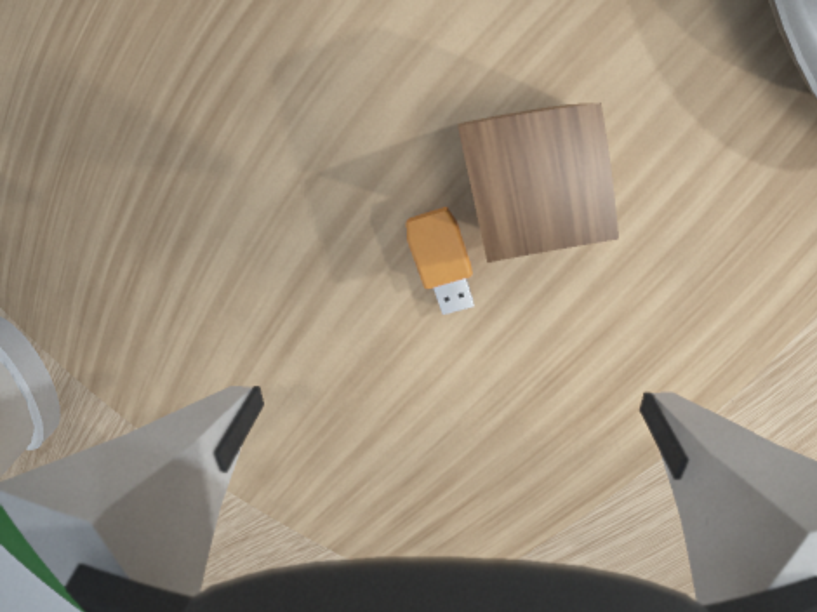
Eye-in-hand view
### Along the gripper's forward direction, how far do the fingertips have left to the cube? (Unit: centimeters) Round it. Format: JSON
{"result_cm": 4}

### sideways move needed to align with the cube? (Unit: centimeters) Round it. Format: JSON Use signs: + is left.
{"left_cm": -2}

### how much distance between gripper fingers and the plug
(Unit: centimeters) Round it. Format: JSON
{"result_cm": 7}

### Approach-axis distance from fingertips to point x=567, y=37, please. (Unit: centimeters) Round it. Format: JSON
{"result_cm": 8}

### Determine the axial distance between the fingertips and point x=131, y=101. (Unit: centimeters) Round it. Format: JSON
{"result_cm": 8}

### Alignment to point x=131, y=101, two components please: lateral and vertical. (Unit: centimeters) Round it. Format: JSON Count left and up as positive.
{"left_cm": 13, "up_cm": 8}

